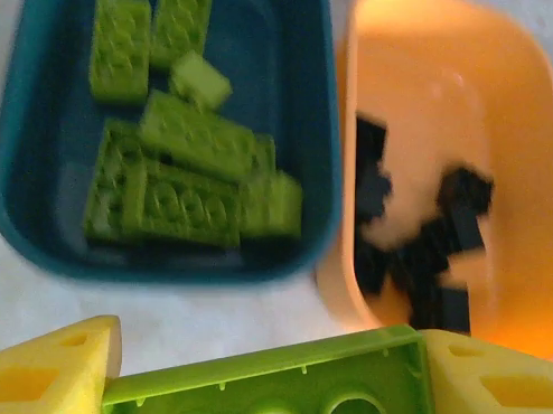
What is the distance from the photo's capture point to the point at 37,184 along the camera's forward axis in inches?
8.96

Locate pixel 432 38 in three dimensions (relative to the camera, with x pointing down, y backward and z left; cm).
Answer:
(-12.9, -33.3, -12.0)

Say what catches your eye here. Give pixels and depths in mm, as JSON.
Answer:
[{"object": "dark teal tub", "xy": [22, 139], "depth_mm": 204}, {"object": "lime green brick", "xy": [274, 412], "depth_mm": 80}]

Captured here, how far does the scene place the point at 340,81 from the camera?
10.20 inches

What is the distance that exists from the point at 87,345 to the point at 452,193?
28.0cm

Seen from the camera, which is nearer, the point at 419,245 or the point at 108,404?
the point at 108,404

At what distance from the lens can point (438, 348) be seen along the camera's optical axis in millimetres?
83

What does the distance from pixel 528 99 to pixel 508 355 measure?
303mm

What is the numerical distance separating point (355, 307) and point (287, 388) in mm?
139

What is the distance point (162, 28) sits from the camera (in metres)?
0.274

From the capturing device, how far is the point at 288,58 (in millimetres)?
304

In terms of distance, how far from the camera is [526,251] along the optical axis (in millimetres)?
304

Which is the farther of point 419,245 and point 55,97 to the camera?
point 419,245

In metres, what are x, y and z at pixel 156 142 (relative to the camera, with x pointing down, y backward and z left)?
(-0.035, -0.236, 0.065)

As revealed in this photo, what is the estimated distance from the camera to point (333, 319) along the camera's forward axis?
279 millimetres

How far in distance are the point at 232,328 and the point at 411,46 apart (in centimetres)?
25.0

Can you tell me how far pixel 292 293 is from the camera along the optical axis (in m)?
0.276

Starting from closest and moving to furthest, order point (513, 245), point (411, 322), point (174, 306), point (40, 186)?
point (40, 186)
point (174, 306)
point (411, 322)
point (513, 245)
